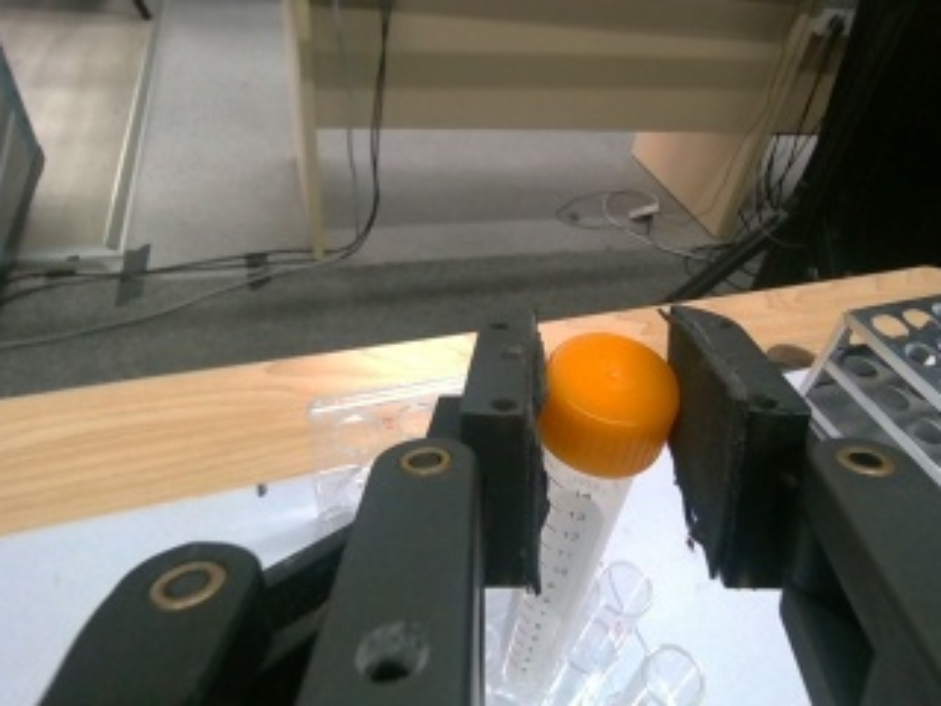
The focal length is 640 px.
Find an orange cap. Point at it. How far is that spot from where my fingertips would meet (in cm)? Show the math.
Where the fingertips would meet: at (591, 395), depth: about 11.4 cm
Orange cap: at (610, 413), depth: about 9.5 cm
Ahead = object depth - fingertip depth = 9.5 - 11.4 = -1.9 cm
Right of the fingertips: about 0.1 cm
Down from the fingertips: about 0.1 cm
Straight-line distance = sqrt(ahead^2 + right^2 + down^2) = sqrt((-1.9)^2 + 0.1^2 + 0.1^2) = 1.9 cm
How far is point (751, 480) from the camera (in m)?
0.078
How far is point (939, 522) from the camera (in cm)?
6.1
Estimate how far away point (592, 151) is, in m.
2.296
